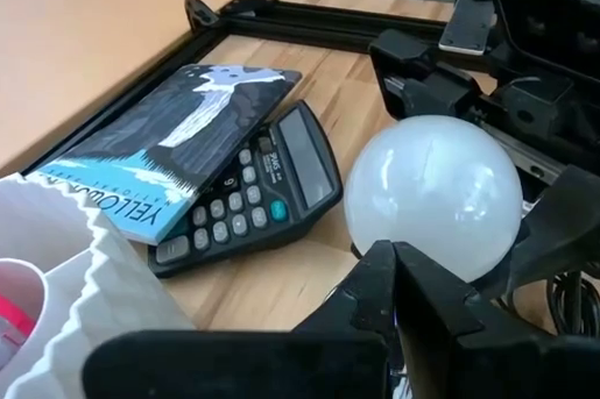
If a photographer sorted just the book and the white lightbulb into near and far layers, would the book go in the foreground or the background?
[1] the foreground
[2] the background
[2] the background
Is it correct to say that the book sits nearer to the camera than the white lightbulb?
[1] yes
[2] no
[2] no
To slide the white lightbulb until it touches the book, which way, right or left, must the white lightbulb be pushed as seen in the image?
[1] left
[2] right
[1] left
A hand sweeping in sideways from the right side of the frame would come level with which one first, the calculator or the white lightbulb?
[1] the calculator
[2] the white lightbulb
[2] the white lightbulb
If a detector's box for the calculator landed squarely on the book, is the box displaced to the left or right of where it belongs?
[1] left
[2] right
[1] left
